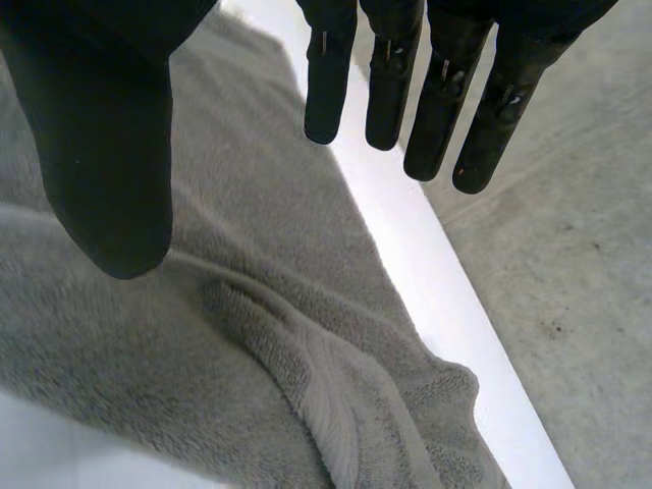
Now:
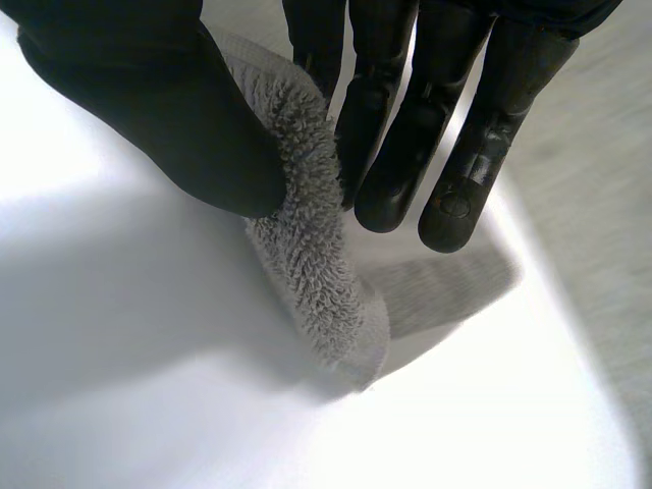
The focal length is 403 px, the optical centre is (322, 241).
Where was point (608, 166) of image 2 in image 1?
[618, 360]
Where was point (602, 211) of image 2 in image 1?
[617, 411]
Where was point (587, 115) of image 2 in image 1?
[588, 300]
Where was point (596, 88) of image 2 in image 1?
[595, 273]
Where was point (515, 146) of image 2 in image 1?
[513, 322]
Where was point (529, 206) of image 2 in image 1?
[532, 391]
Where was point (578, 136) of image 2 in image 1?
[580, 321]
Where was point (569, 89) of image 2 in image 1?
[567, 270]
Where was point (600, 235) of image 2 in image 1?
[619, 440]
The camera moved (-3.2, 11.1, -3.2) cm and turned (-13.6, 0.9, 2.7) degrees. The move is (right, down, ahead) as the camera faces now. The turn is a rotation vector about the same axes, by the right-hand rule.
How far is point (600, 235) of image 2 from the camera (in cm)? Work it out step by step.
Same point in image 1: (619, 440)
Lens distortion: small
Corrected for the turn = (619, 440) rotated by (13.6, -0.9, -2.7) degrees = (593, 318)
Parallax in y = 318 − 235 = 83 px
Pixels from centre = 318 − 241 = 77 px
Depth = (focal length × move down − pixels from centre × move ahead) ÷ parallax = (403 × 11.1 − 77 × (-3.2)) ÷ 83 = (4473.3 − (-246.4)) ÷ 83 = 4719.7 ÷ 83 = 56.9 cm
